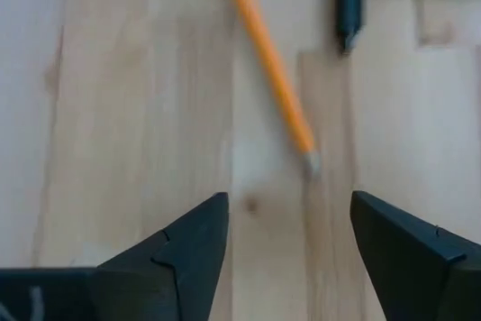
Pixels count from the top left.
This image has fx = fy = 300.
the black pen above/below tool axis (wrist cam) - 0.071 m up
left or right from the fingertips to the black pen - Right
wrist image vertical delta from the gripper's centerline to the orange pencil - 0.032 m up
